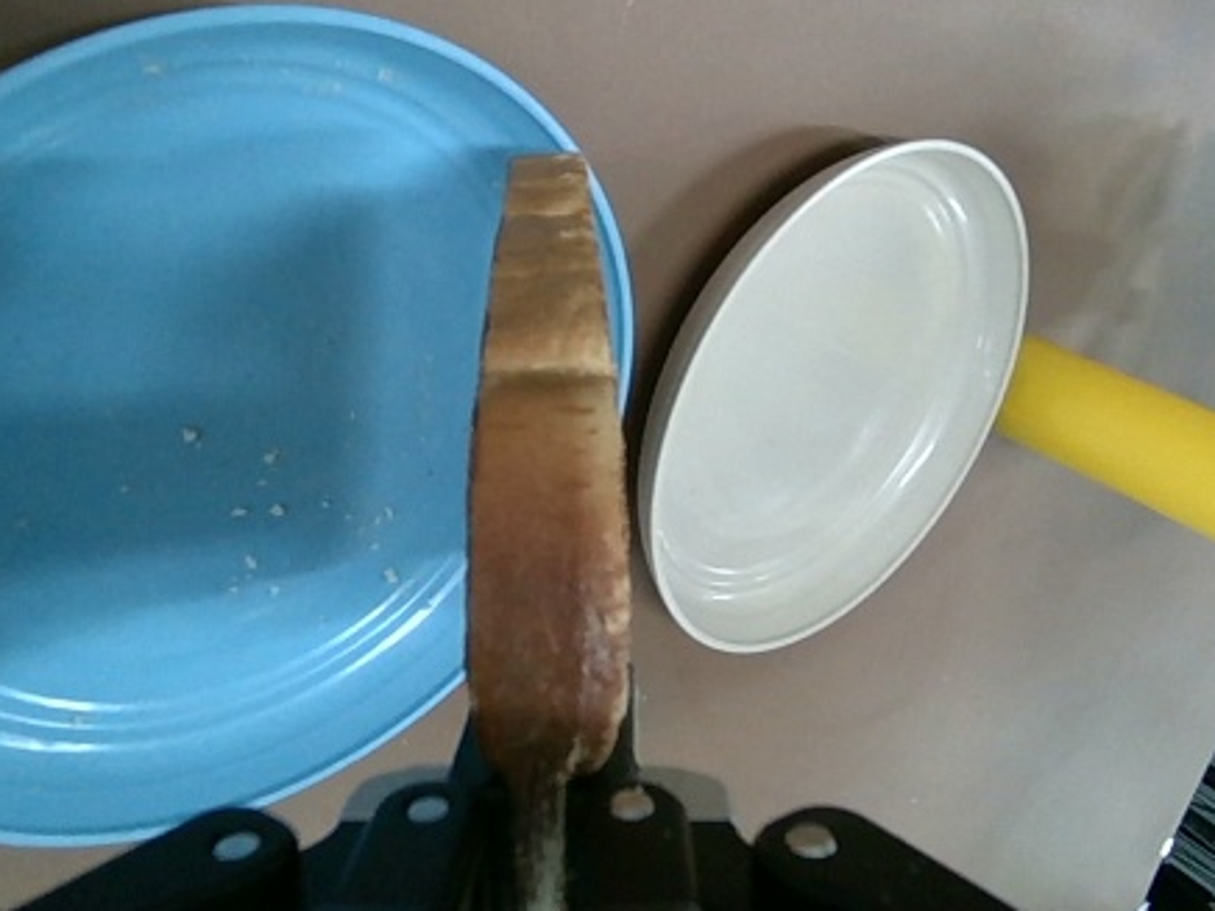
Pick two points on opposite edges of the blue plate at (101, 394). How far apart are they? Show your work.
Actual size ≈ 17.1 cm
Opposite edges: (23, 843), (199, 12)
Size in the image = √((199 - 23)² + (843 - 12)²) = 849 px
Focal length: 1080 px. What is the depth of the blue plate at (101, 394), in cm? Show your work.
Distance = focal length × actual size / size in the image = 1080 × 17.1 / 849 = 21.8 cm
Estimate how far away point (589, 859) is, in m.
0.11
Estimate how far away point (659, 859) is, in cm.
10.8
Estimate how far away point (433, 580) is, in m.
0.30
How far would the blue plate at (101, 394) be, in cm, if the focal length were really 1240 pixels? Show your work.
Distance = focal length × actual size / size in the image = 1240 × 17.1 / 849 = 25.0 cm
